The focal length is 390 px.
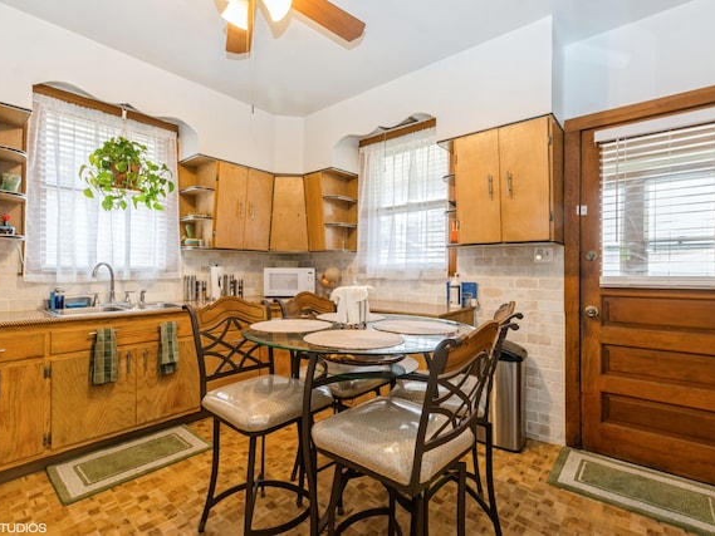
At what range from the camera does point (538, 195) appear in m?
2.55

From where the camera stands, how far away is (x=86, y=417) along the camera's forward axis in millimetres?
2421

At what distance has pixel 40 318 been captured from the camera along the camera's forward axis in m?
2.28

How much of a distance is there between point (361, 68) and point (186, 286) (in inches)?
95.8

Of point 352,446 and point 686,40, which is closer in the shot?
point 352,446

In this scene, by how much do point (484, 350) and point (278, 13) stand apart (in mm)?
1790

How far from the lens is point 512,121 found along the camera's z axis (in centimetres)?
267

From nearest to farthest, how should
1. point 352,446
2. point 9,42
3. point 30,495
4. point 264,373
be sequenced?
point 352,446 < point 30,495 < point 9,42 < point 264,373

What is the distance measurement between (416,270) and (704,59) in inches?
89.8

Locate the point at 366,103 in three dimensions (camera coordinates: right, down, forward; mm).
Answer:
(79, -1524, 3593)

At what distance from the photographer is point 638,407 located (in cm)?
250

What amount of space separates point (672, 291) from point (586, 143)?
108 centimetres

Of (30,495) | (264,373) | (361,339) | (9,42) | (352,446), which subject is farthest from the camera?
(264,373)

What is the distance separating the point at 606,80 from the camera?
2640mm

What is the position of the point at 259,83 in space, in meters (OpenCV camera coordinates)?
(-0.87, -1.64, 3.43)

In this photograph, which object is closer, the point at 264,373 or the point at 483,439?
the point at 483,439

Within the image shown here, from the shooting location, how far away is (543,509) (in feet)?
6.55

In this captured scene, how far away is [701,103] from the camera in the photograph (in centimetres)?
229

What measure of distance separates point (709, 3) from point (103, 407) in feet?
14.7

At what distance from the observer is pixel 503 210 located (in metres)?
2.68

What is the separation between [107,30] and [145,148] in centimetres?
85

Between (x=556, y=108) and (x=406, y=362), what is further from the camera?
(x=556, y=108)

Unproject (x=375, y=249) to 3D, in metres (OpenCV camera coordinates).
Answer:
(0.17, -0.19, 3.81)
